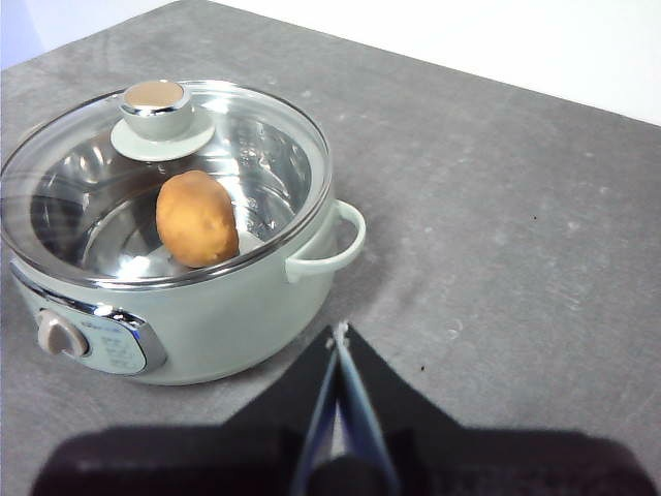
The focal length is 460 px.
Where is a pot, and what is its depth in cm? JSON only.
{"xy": [116, 307], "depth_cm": 28.4}
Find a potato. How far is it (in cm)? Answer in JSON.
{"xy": [196, 226], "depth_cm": 36.3}
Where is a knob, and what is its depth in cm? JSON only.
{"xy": [58, 336], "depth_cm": 29.9}
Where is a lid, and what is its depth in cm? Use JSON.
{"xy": [79, 200], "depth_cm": 40.0}
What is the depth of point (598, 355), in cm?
40.0
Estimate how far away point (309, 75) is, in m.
0.740
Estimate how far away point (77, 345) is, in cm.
30.3
